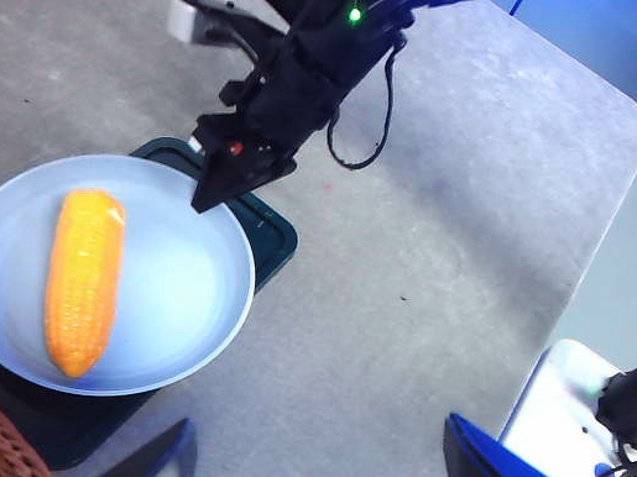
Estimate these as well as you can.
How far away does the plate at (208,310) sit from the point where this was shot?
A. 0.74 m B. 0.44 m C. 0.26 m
B. 0.44 m
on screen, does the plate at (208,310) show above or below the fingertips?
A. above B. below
A. above
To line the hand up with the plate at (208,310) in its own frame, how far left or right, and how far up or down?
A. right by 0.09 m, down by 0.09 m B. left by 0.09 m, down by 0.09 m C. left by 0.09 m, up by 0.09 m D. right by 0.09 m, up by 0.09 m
B. left by 0.09 m, down by 0.09 m
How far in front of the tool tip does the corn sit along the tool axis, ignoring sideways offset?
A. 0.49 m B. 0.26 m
B. 0.26 m
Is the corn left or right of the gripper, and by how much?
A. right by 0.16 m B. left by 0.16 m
B. left by 0.16 m
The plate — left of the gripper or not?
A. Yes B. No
A. Yes
